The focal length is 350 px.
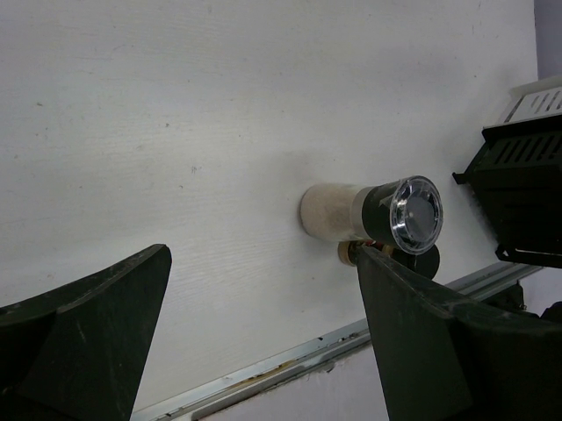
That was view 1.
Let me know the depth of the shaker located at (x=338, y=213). around 13 in
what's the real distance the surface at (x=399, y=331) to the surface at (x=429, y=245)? around 8 in
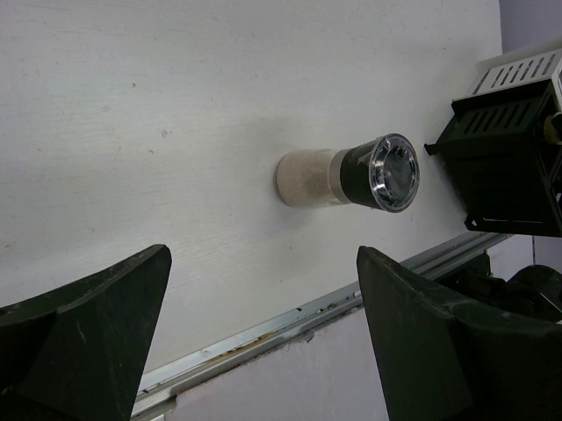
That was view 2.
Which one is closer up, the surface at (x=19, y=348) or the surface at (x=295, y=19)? the surface at (x=19, y=348)
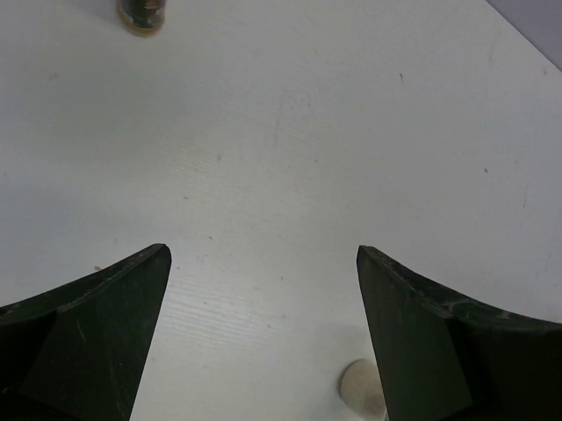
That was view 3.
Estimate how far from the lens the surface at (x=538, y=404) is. around 2 in
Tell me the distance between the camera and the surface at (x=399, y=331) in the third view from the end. around 4 in
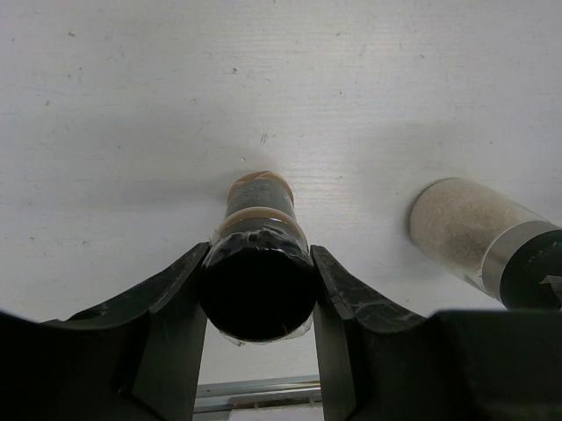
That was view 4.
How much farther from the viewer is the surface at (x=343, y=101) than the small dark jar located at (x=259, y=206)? around 3 in
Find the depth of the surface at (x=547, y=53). around 9 in
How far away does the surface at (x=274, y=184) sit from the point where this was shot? around 8 in
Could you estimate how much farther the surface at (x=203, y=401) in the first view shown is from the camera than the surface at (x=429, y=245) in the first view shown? around 2 in
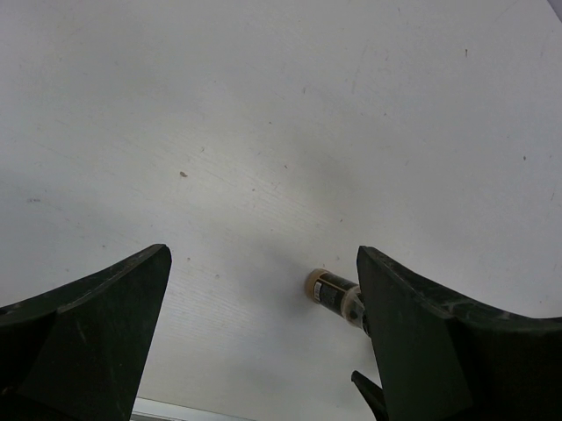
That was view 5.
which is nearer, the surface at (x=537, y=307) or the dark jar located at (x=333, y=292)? the dark jar located at (x=333, y=292)
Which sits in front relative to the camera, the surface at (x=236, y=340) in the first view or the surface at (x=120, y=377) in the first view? the surface at (x=120, y=377) in the first view
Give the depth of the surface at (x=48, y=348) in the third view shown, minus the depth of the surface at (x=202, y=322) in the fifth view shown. -11 in
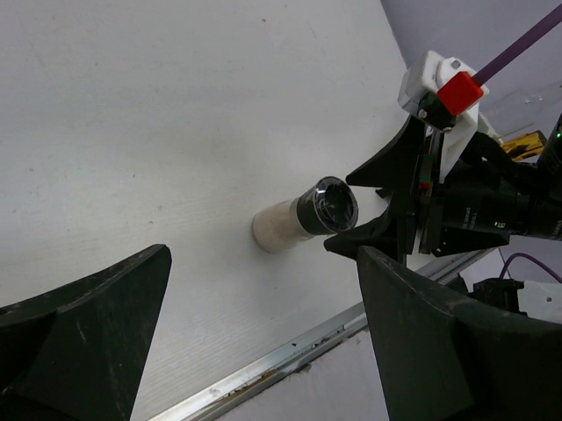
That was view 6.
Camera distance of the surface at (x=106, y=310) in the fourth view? around 3 in
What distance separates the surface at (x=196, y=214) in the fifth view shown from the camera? around 13 in
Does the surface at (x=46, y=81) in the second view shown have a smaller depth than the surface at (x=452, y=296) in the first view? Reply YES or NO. NO
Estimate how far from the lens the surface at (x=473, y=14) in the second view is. around 22 in
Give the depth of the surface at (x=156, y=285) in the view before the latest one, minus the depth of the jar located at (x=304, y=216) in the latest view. -9 in
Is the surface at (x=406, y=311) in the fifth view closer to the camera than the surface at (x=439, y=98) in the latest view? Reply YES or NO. YES
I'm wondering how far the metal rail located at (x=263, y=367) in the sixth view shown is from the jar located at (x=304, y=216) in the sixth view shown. around 8 in
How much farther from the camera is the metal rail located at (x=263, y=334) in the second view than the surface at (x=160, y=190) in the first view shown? 3 in
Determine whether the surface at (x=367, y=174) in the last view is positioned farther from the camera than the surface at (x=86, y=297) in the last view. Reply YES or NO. YES
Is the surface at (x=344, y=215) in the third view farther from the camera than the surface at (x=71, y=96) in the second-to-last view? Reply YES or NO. YES
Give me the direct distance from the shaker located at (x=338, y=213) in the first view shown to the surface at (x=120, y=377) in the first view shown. around 10 in
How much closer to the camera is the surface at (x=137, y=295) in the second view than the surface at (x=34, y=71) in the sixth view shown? 9 in
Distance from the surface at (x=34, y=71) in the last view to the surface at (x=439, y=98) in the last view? around 15 in
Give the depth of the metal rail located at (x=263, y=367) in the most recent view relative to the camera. around 16 in
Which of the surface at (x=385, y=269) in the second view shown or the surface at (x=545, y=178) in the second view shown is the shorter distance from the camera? the surface at (x=385, y=269) in the second view shown
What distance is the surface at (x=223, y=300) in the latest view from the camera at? around 16 in
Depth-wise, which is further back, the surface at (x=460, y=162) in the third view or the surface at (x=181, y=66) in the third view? the surface at (x=460, y=162) in the third view
